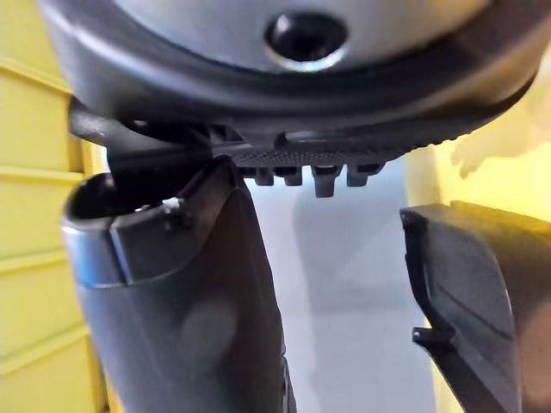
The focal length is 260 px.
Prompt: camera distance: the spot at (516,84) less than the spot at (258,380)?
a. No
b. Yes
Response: b

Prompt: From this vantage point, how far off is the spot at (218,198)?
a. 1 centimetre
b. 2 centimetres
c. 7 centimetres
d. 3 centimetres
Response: c

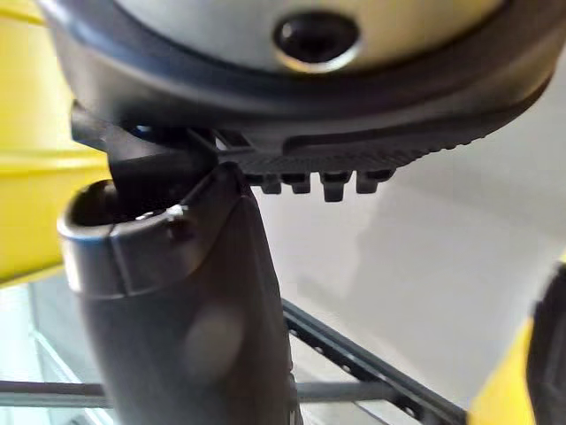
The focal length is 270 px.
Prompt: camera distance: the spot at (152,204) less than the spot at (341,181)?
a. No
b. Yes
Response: b

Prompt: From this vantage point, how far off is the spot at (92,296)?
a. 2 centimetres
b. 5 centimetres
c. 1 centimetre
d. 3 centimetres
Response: b

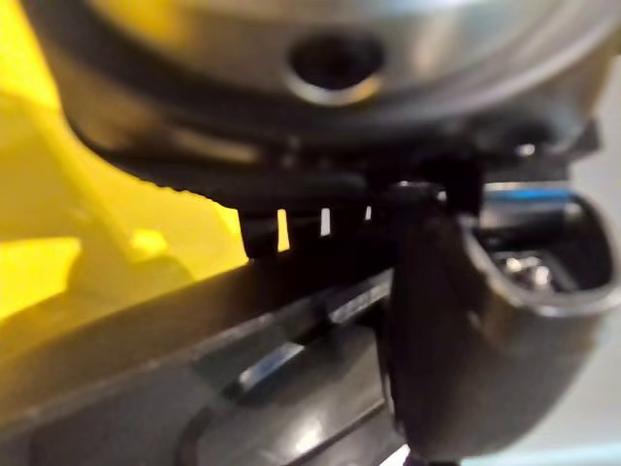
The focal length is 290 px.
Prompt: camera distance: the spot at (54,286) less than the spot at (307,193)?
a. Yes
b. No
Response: b

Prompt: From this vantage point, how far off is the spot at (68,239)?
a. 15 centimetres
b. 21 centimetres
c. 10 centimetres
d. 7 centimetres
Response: c

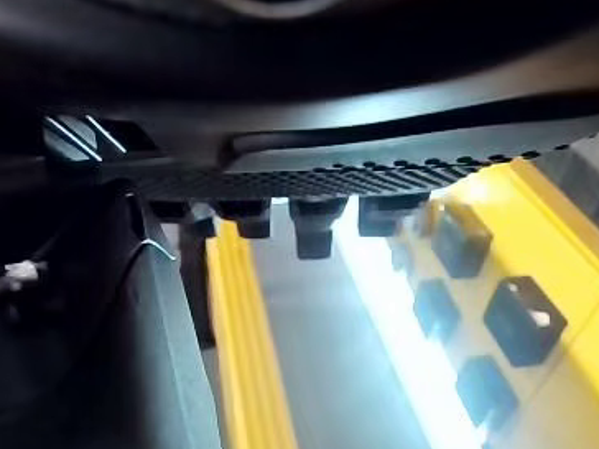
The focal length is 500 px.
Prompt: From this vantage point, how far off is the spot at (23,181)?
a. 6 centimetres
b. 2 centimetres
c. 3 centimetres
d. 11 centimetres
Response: a

